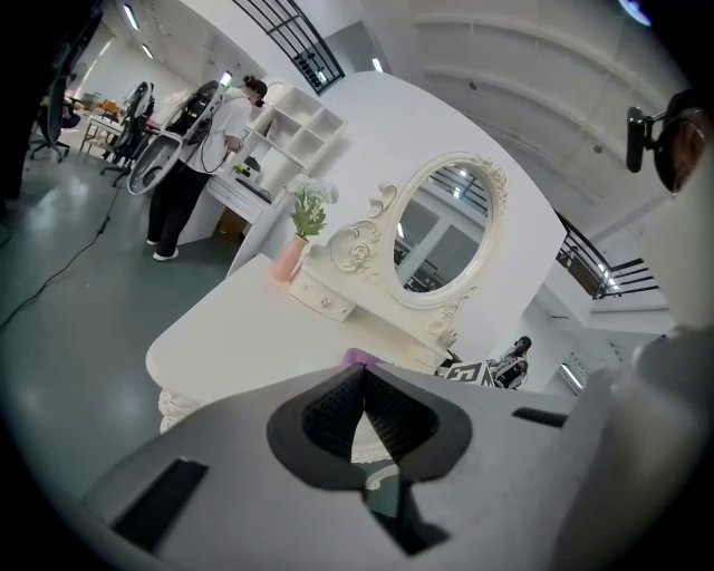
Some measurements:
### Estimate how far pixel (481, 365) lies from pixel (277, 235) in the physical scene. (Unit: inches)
79 inches

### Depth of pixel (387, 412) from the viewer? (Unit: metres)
0.08 metres

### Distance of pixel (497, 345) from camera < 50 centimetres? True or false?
False

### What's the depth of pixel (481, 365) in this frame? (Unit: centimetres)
20 centimetres

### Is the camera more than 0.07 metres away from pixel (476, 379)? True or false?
True

